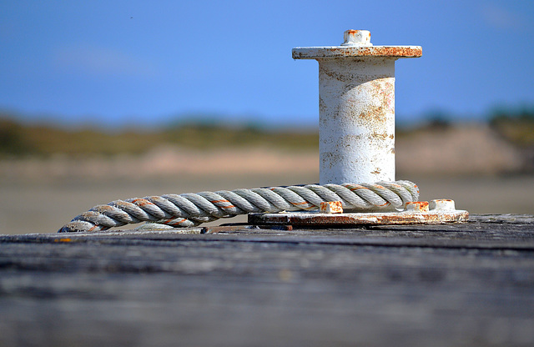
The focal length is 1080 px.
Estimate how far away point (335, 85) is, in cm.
160.8
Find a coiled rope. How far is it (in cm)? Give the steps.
Position in the image: (241, 203)
Edges: (58, 231), (416, 188)
Size in the image = sqrt((416 - 58)^2 + (231 - 188)^2) = 361 px
True size ≈ 54.4 cm
Depth = focal length * true size / size in the image = 1080 * 54.4 / 361 = 162.7 cm
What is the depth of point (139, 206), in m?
1.64
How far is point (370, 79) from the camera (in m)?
1.60
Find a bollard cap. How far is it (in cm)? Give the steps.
Position in the image: (356, 48)
Edges: (293, 50), (421, 48)
Size in the image = sqrt((421 - 293)^2 + (50 - 48)^2) = 128 px
True size ≈ 18.9 cm
Depth = focal length * true size / size in the image = 1080 * 18.9 / 128 = 159.5 cm
